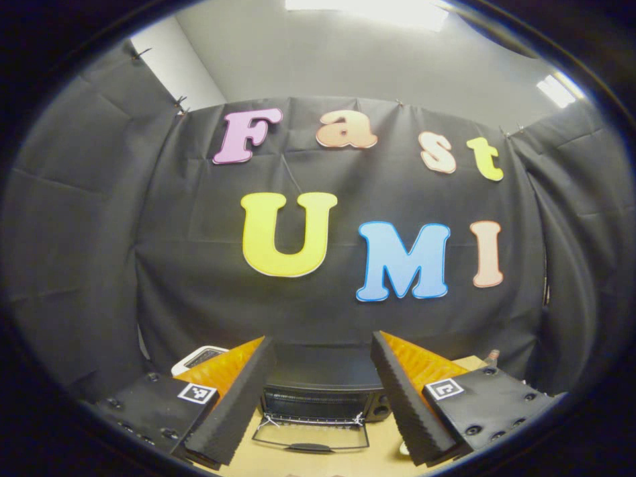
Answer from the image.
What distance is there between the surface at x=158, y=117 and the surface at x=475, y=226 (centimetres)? It's about 161.4 centimetres.
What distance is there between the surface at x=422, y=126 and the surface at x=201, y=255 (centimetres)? It's about 116.4 centimetres.
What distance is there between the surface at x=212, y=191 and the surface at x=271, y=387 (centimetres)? It's about 80.8 centimetres.
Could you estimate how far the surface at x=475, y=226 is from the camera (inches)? Roughly 28.8 inches.
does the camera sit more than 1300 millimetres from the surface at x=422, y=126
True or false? false
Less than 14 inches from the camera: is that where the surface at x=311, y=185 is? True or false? false
